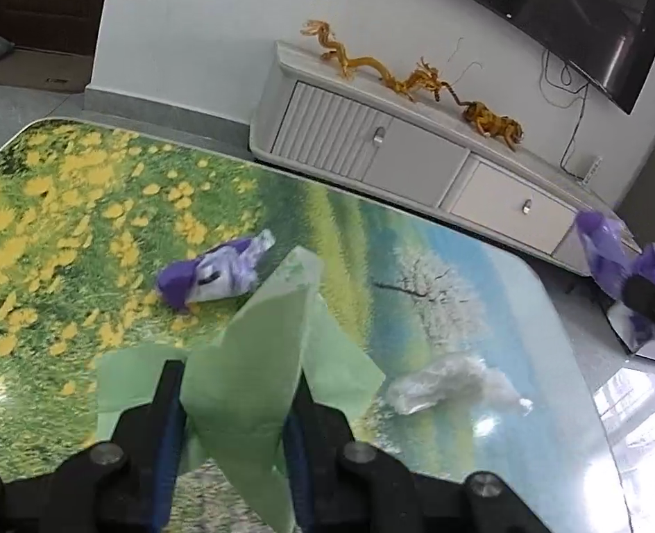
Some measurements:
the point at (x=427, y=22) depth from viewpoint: 1242 mm
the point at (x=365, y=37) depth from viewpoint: 1265 mm
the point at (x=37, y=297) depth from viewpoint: 198 mm
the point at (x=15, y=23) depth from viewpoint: 1444 mm
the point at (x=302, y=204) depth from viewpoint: 384 mm
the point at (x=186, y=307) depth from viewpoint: 242 mm
